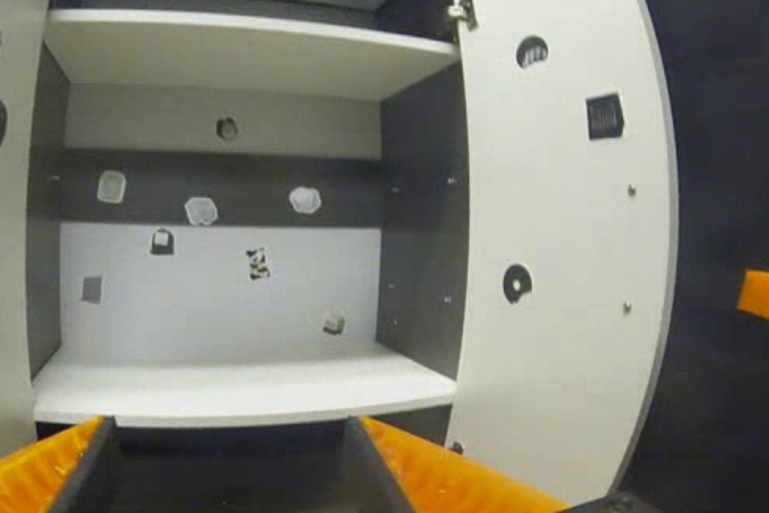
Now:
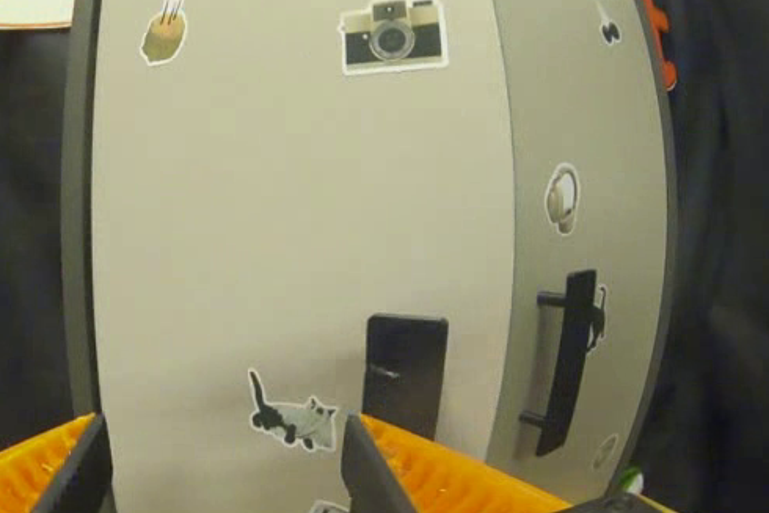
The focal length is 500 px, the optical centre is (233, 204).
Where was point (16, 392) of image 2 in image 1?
out of view
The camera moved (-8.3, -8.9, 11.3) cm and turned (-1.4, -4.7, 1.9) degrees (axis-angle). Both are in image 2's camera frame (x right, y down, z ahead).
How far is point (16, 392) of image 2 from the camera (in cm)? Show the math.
Match in image 1: out of view, so can't triangulate
Depth by eye ≈ 64.1 cm
